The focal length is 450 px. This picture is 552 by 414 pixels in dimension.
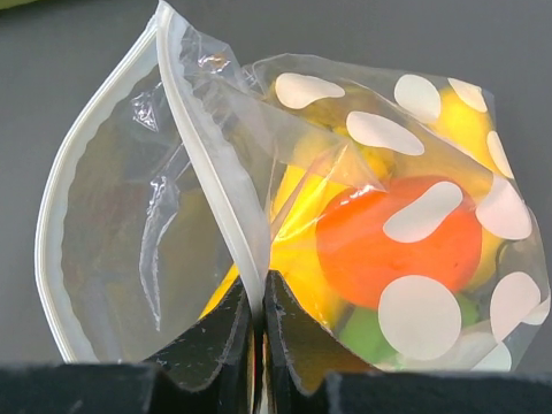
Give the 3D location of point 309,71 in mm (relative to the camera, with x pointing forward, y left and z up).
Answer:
(321, -24, 95)

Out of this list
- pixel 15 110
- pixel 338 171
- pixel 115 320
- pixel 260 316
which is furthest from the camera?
pixel 15 110

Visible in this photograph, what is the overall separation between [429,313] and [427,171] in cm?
6.5

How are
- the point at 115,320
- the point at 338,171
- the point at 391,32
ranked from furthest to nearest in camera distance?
the point at 391,32 → the point at 115,320 → the point at 338,171

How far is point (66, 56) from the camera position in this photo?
368 mm

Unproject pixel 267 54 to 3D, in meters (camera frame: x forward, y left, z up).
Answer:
(0.341, 0.006, 0.114)

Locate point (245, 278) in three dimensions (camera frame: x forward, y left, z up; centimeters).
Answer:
(12.6, 0.9, -2.0)

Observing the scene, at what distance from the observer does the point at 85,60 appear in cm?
36.5

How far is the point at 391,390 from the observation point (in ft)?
0.11

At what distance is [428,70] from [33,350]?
346 millimetres

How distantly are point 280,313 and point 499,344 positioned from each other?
137 mm

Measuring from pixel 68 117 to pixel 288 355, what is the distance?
0.34m

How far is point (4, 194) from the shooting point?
0.35m

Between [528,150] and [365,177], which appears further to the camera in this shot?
[528,150]

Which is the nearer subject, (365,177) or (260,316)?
(260,316)

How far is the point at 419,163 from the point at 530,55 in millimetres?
168

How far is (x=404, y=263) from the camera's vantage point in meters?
0.20

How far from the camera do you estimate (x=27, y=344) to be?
0.32 metres

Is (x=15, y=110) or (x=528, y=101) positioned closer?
(x=528, y=101)

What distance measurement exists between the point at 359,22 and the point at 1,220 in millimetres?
312

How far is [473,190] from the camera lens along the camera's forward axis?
0.21m

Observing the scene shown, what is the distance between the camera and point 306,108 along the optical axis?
209 mm

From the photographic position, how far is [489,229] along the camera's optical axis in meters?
0.20
